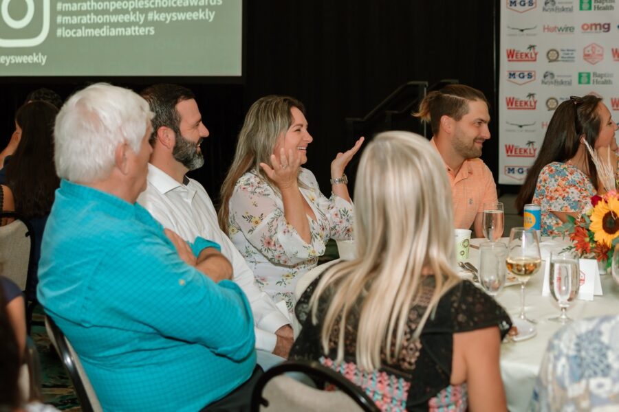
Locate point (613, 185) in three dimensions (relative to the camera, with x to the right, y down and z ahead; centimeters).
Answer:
(95, -7, 234)

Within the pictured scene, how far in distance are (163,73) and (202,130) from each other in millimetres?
4055

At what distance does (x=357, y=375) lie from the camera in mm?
1491

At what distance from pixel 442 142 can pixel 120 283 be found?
7.83 ft

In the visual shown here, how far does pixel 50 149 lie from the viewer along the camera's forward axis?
380 cm

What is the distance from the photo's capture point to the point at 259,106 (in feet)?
10.0

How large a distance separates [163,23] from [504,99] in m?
3.04

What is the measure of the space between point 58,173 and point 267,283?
1.24m

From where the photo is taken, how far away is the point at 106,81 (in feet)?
23.2

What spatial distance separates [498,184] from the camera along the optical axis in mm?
6453

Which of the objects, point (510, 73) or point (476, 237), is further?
point (510, 73)

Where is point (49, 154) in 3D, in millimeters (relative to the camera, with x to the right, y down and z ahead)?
(-1320, -260, 3795)

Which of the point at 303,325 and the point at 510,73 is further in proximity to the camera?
the point at 510,73

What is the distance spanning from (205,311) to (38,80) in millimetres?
5958

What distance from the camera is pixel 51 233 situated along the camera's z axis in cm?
175

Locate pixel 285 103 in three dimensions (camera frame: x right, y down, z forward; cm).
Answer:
(-10, -42, 307)

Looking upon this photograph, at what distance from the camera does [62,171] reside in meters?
1.77

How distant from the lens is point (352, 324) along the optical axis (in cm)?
147

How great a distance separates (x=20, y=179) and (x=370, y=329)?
9.13 feet

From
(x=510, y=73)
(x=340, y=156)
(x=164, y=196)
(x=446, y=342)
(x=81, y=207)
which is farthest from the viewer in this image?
(x=510, y=73)

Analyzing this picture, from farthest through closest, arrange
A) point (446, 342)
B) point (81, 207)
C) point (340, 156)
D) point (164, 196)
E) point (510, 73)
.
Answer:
point (510, 73) → point (340, 156) → point (164, 196) → point (81, 207) → point (446, 342)

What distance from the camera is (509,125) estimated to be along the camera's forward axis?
631cm

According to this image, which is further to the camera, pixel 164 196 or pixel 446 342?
pixel 164 196
